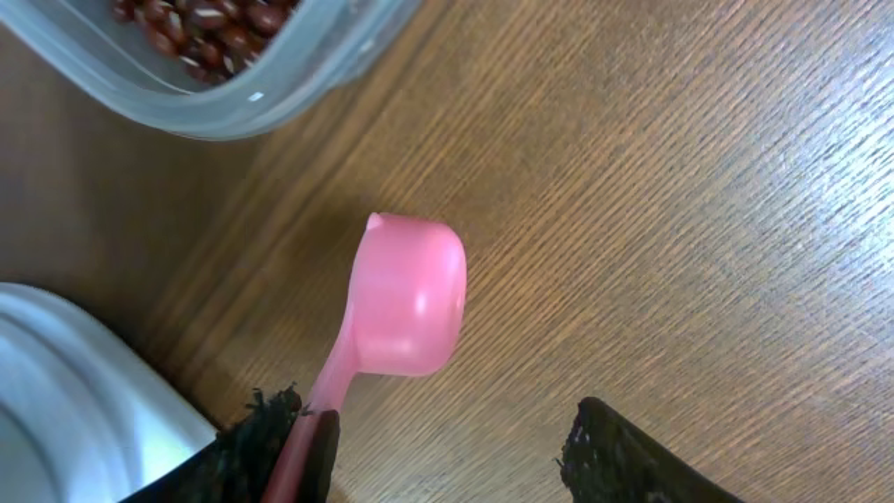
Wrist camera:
> what depth is the pink plastic scoop at
A. 14.9 inches
B. 25.4 inches
C. 5.2 inches
D. 8.8 inches
C
> The gripper must shift which way to line up with the pink plastic scoop, left or right?
A. right
B. left
B
